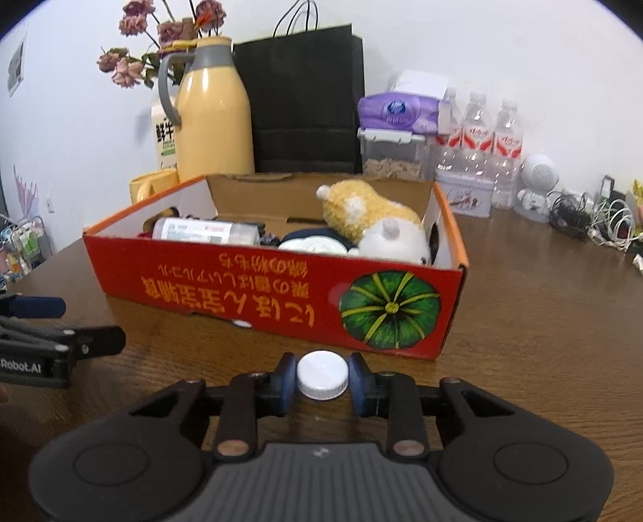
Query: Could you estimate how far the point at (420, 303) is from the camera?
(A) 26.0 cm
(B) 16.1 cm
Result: B
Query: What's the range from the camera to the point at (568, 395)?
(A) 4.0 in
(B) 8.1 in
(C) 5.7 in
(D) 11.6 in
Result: C
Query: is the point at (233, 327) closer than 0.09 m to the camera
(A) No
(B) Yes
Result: A
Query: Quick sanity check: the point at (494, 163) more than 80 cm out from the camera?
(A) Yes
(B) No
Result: B
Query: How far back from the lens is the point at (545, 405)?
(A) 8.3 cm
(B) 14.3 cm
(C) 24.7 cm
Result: B
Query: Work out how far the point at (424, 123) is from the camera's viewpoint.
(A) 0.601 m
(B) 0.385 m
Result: B
